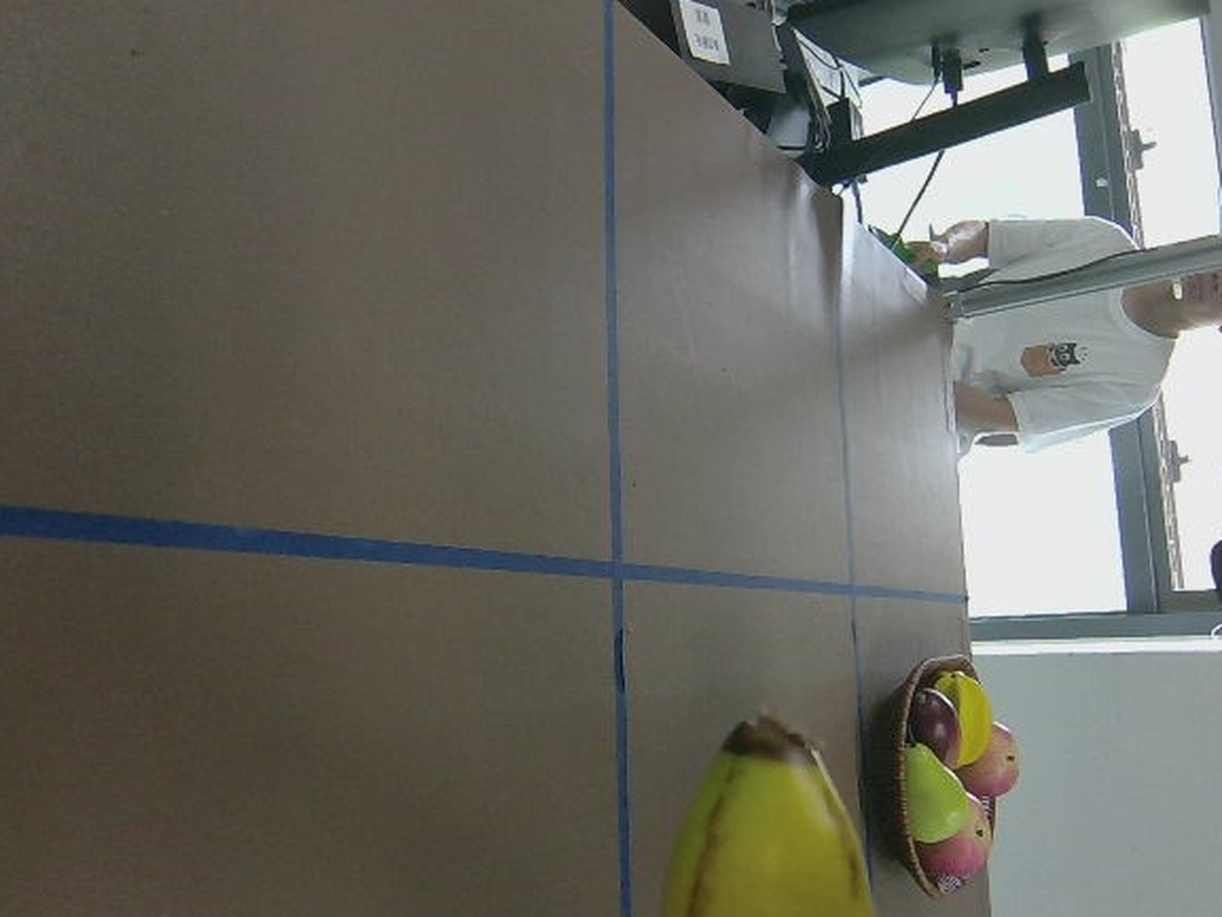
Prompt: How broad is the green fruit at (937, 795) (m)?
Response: 0.056 m

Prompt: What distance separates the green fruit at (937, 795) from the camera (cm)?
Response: 88.6 cm

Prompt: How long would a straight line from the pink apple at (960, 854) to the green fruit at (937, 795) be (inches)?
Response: 3.5 in

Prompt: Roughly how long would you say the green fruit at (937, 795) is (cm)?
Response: 7.9 cm

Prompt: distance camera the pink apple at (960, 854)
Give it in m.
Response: 0.930 m

